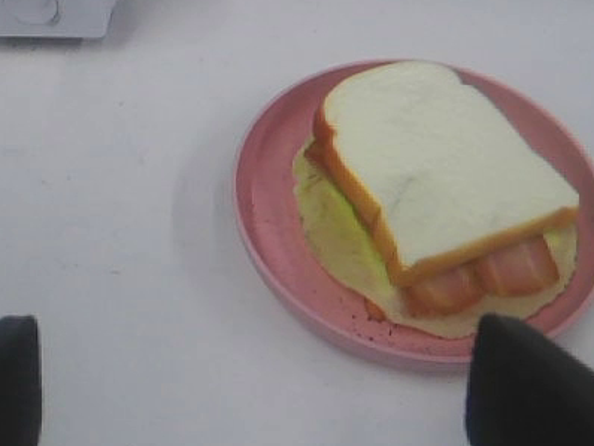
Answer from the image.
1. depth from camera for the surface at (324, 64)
About 519 millimeters
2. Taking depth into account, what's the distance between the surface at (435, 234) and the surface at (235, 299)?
About 113 millimeters
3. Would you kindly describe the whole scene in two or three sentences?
A sandwich with a slice of white bread on top sits on a round pink plate, on a white surface. Two dark gripper fingers show at the lower left and lower right, and part of a grey object is visible in the top left corner.
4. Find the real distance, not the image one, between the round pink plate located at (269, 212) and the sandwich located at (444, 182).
About 103 millimeters
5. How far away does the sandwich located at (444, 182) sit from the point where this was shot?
About 395 millimeters
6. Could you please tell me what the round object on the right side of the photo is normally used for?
Serving or holding food.
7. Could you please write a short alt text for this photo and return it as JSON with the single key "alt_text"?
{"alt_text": "A sandwich on a round pink plate on a white surface, with dark gripper fingers at the lower edges."}
